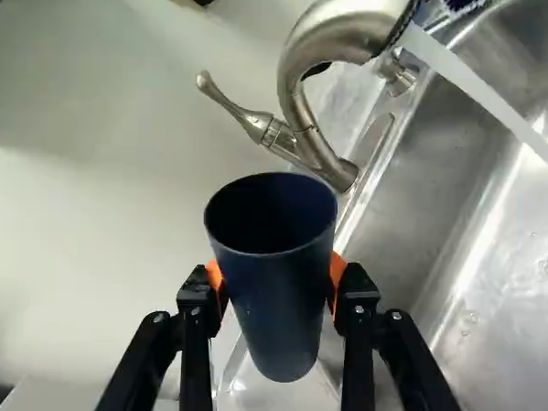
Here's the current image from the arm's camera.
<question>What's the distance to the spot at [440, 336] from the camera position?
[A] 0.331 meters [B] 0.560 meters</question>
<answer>A</answer>
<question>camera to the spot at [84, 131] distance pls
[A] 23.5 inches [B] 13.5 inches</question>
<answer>B</answer>
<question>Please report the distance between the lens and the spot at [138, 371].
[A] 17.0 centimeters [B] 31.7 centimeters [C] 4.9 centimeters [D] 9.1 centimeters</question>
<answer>D</answer>
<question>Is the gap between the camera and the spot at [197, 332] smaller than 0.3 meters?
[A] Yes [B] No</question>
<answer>A</answer>
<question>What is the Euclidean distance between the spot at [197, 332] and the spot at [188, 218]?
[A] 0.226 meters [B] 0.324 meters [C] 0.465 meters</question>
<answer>B</answer>
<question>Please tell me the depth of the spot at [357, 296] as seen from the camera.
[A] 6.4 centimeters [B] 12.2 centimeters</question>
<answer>B</answer>
